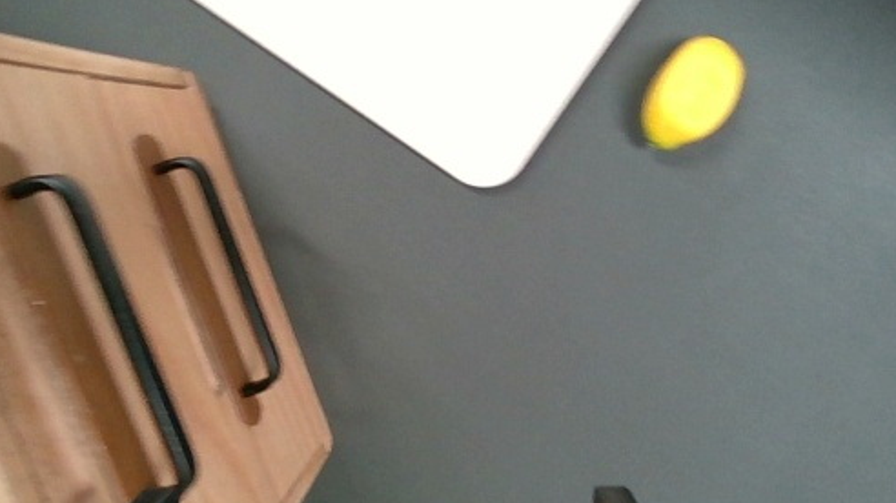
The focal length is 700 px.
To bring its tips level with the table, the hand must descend 0.425 meters.
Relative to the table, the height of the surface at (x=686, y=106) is 0.037 meters.
